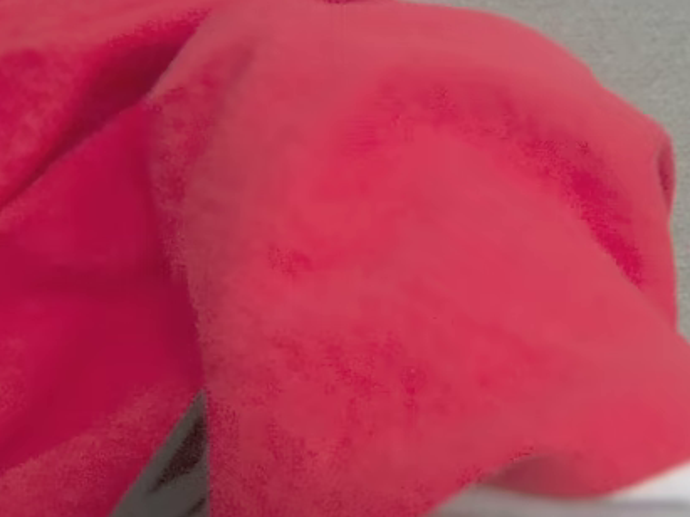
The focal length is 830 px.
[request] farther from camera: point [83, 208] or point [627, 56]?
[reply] point [627, 56]
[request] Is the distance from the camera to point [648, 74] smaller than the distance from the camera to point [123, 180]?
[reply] no
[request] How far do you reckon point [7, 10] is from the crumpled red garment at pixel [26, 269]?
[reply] 38 millimetres
